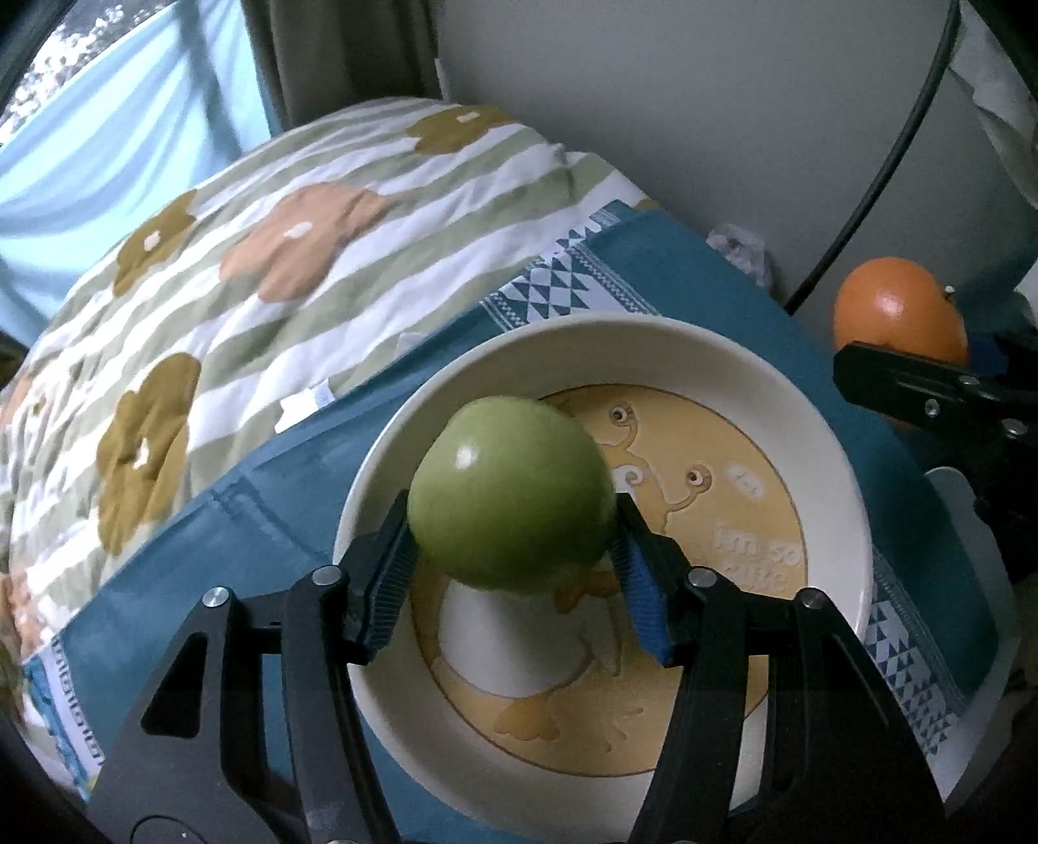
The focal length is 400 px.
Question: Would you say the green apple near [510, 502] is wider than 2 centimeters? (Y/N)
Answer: Y

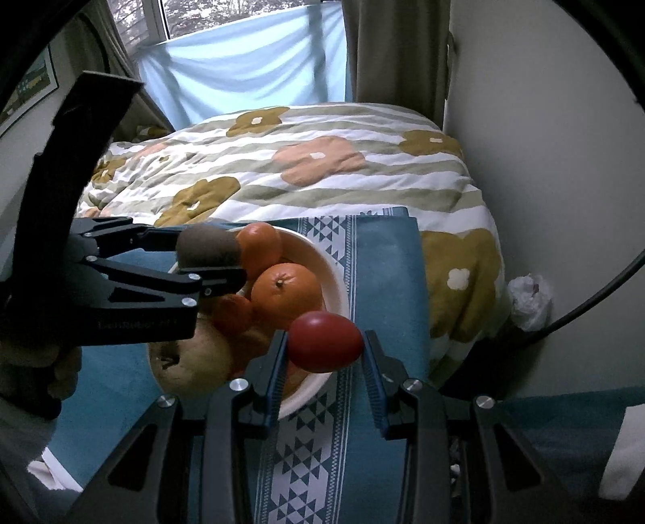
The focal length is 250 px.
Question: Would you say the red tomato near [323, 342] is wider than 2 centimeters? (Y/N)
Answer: Y

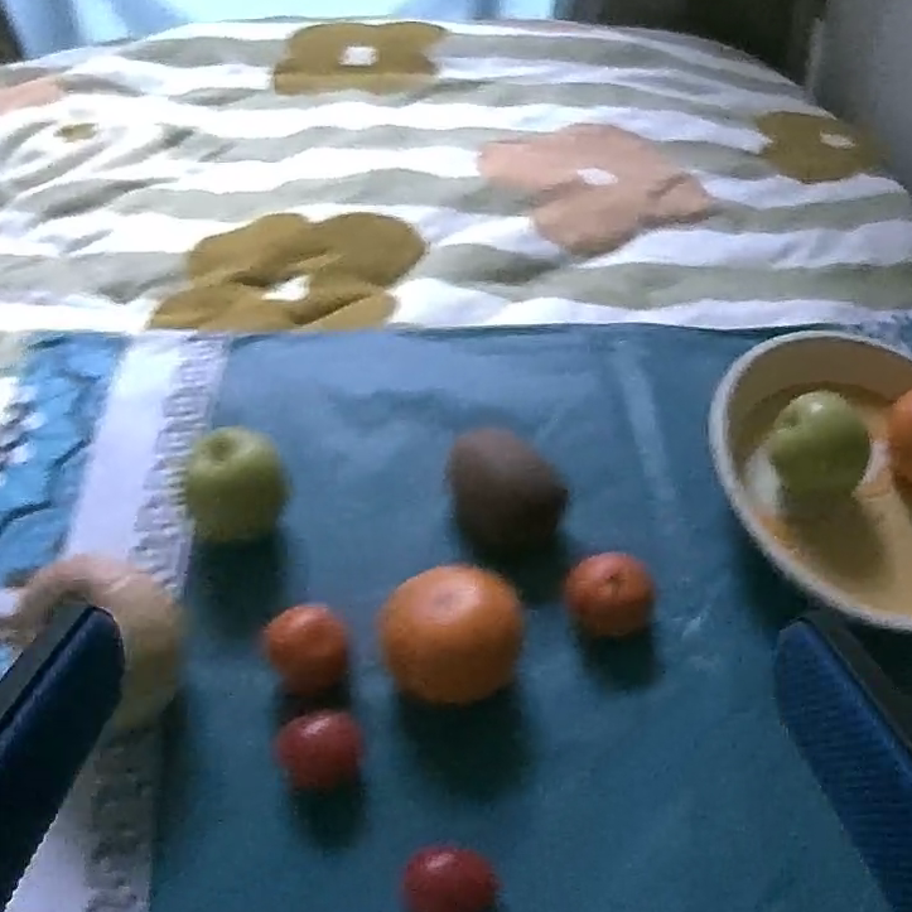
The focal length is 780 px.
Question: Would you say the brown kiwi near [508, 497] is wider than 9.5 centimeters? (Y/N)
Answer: N

